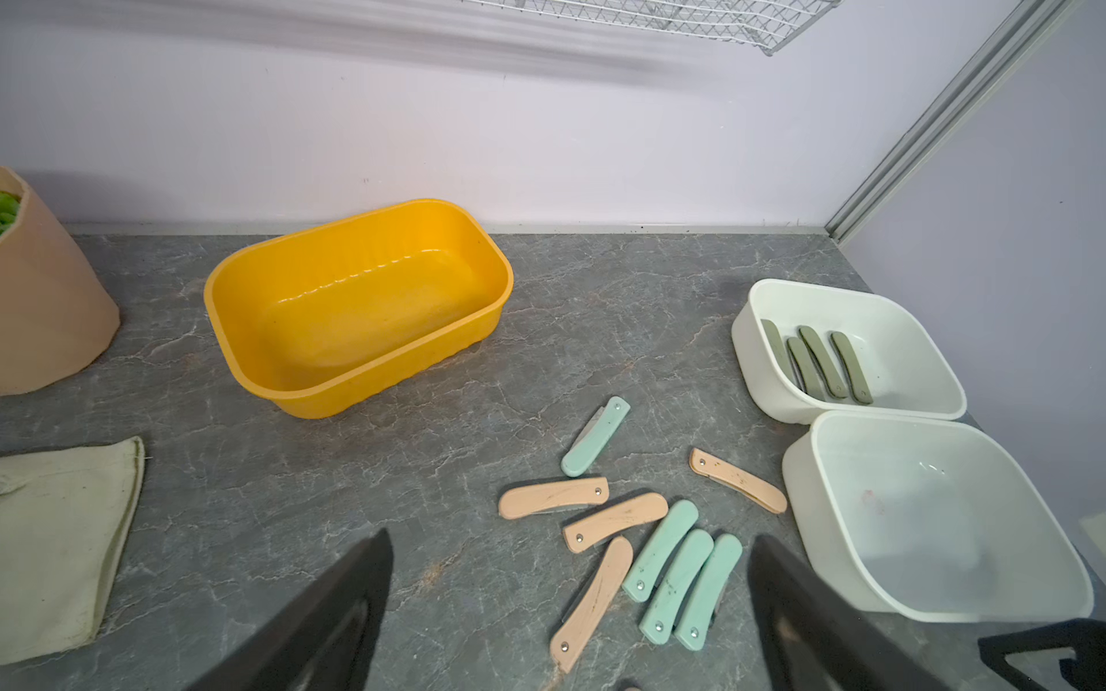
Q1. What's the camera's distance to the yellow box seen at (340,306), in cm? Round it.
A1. about 41cm

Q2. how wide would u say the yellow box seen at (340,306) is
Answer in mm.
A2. about 169mm

